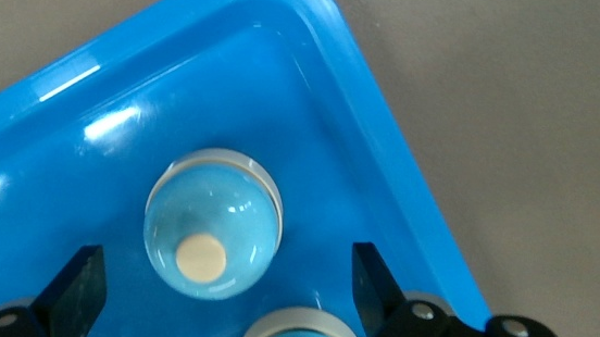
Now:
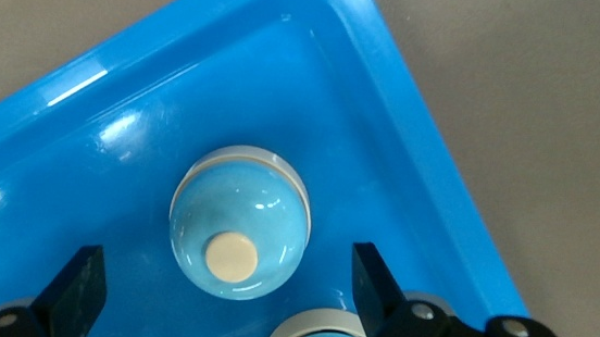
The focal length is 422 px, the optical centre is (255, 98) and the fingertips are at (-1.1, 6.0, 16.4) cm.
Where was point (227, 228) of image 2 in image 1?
[198, 230]
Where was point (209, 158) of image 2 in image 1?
[185, 160]
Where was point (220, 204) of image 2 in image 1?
[191, 207]
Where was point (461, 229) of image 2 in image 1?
[424, 231]
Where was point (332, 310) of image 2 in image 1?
[305, 309]
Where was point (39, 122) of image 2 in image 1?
[31, 117]
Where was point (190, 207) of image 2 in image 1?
[163, 208]
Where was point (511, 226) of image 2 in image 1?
[477, 227]
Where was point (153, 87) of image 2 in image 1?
[136, 88]
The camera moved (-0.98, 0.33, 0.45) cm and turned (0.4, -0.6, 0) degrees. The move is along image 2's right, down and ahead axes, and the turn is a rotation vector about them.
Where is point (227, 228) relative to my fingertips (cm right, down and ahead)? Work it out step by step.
Same point in image 1: (198, 230)
Lens distortion: small
With the camera's turn undone = (198, 230) rotated by (-0.4, 0.6, 0) degrees = (202, 233)
Disparity in x = 202 - 227 = -25 px
Pixels from centre = 202 - 255 = -53 px
Depth = (focal length * move right - pixels from centre * move ahead) / disparity = (422 * (-0.98) - (-53) * 0.45) / (-25) = (-413.56 - (-23.85)) / (-25) = -389.71 / (-25) = 15.6 cm
Right of the camera = (x - centre x) * depth / focal length = (227 - 255) * 15.6 / 422 = -1.0 cm
Down from the camera = (y - centre y) * depth / focal length = (228 - 98) * 15.6 / 422 = 4.8 cm
From the fingertips = (right, down, depth) - fingertips = (-1.0, 4.8, 15.6) - (-1.1, 6.0, 16.4) = (0.1, -1.2, -0.8) cm
Between the fingers? maybe
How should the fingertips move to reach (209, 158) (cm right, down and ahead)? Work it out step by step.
Same point in image 1: (185, 160)
Lens distortion: small
With the camera's turn undone = (185, 160) rotated by (-0.4, 0.6, 0) degrees = (189, 163)
Disparity in x = 189 - 209 = -20 px
Pixels from centre = 189 - 255 = -66 px
Depth = (focal length * move right - pixels from centre * move ahead) / disparity = (422 * (-0.98) - (-66) * 0.45) / (-20) = (-413.56 - (-29.7)) / (-20) = -383.86 / (-20) = 19.2 cm
Right of the camera = (x - centre x) * depth / focal length = (209 - 255) * 19.2 / 422 = -2.1 cm
Down from the camera = (y - centre y) * depth / focal length = (158 - 98) * 19.2 / 422 = 2.7 cm
From the fingertips = (right, down, depth) - fingertips = (-2.1, 2.7, 19.2) - (-1.1, 6.0, 16.4) = (-1.0, -3.3, 2.8) cm
Between the fingers? no
